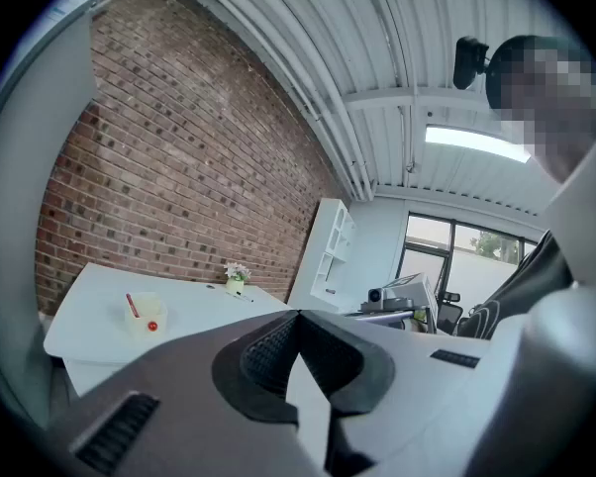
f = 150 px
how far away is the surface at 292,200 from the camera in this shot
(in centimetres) The surface at 292,200 sits about 152 cm away.
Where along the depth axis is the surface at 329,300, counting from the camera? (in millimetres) I'd say 1546 mm.
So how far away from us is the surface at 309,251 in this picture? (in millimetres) Maybe 1714 mm.
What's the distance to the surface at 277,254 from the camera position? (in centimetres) Maybe 150 cm.
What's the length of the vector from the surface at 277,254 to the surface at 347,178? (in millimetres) Approximately 1681 mm.
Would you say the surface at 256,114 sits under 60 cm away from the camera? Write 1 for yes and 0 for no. 0
